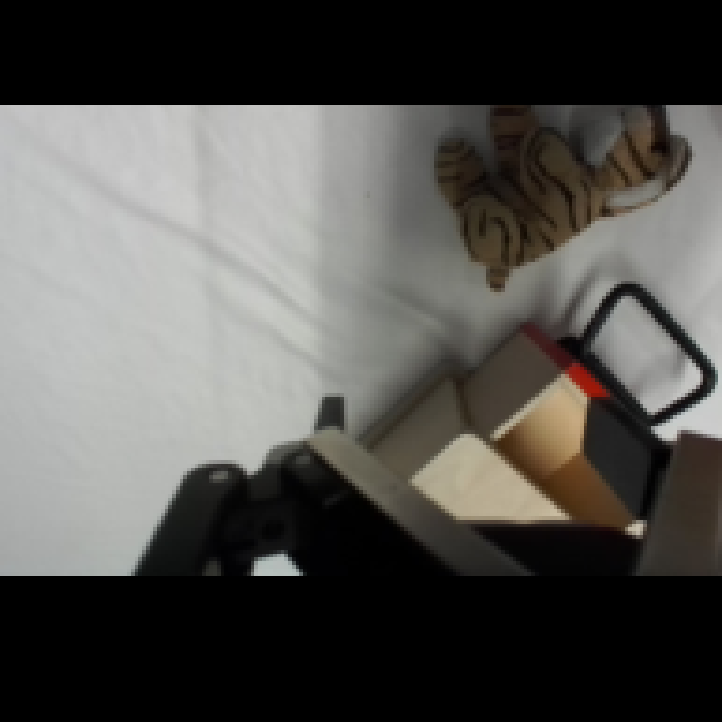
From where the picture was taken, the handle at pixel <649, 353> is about 13.2 in away.
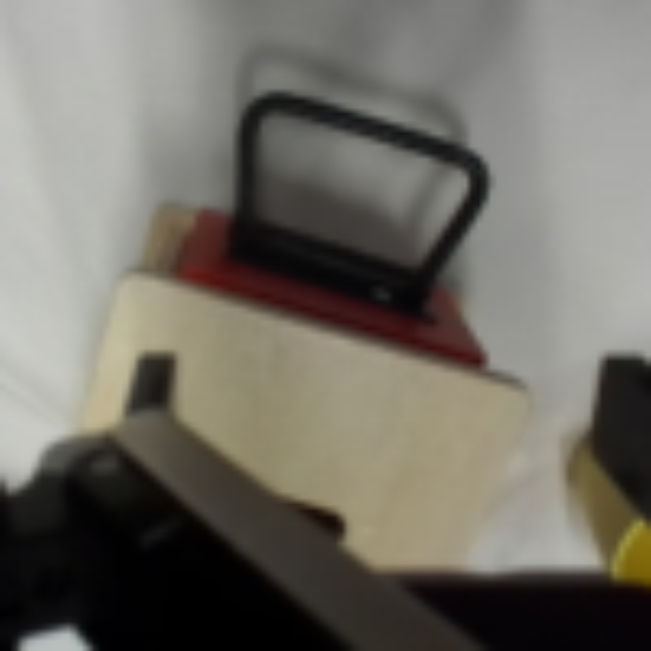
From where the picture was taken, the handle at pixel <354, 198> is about 14.5 in away.
